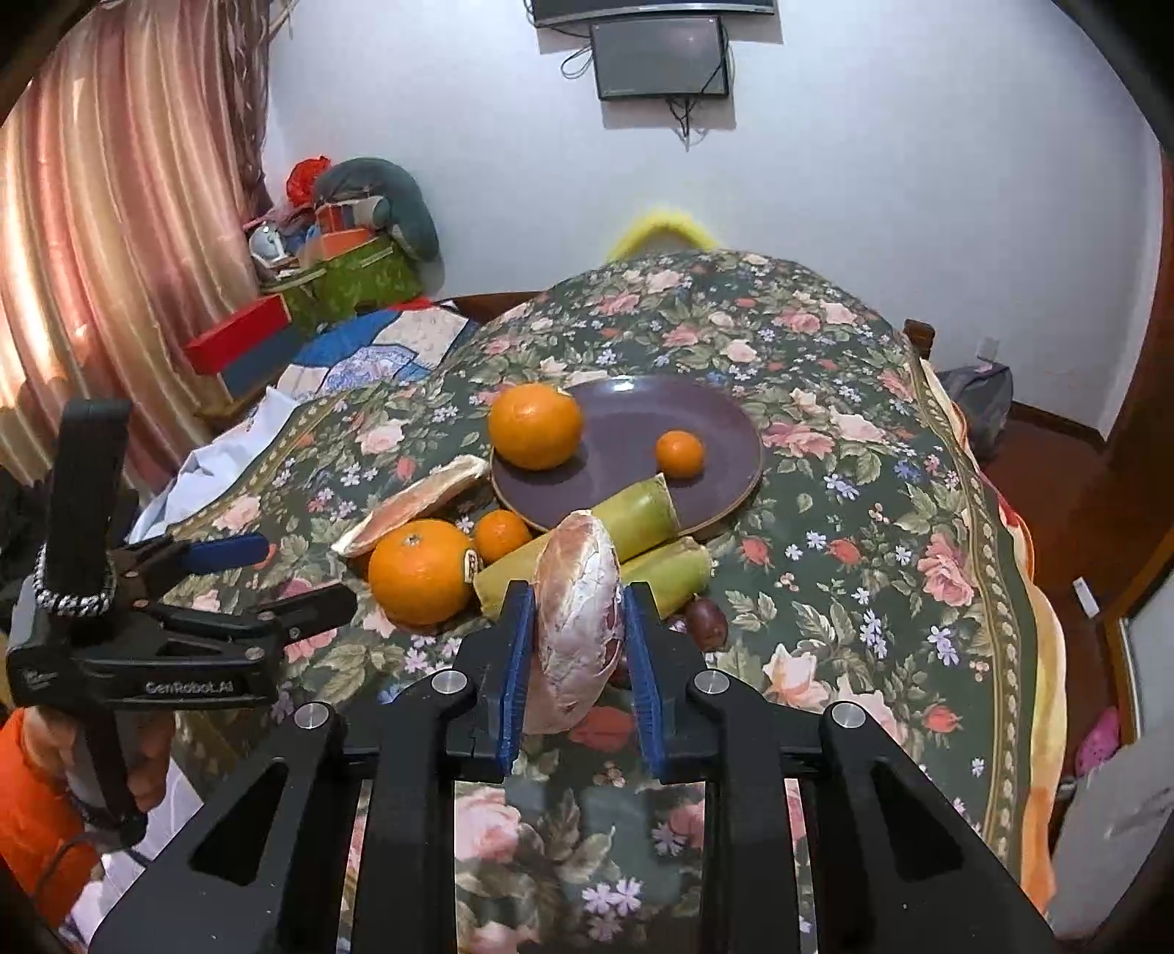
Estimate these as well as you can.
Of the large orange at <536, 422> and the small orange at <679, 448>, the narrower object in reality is the small orange.
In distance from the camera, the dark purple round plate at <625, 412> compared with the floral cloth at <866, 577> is farther.
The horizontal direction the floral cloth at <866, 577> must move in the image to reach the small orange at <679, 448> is left.
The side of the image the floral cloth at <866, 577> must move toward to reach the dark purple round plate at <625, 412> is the left.
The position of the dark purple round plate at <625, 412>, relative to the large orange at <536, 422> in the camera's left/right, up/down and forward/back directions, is 68 mm right, 20 mm up and 76 mm forward.
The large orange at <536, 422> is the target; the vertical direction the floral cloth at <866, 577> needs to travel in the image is up.
